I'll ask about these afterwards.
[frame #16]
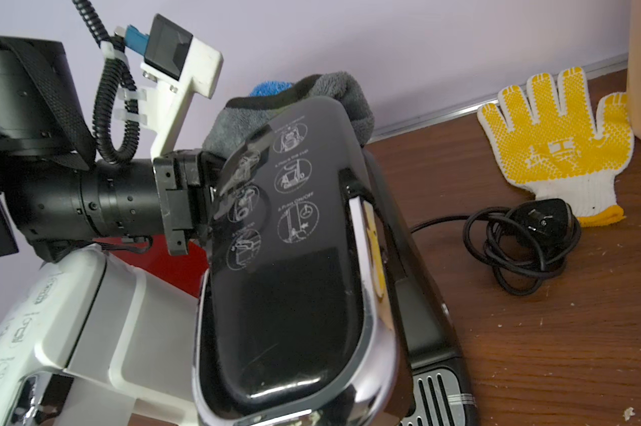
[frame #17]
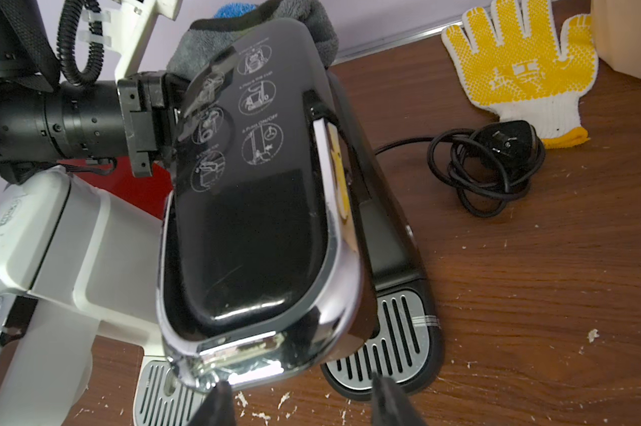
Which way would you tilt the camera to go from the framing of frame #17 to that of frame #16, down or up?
up
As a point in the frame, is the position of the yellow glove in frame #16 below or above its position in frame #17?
below
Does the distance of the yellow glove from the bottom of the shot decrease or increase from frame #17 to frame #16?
decrease
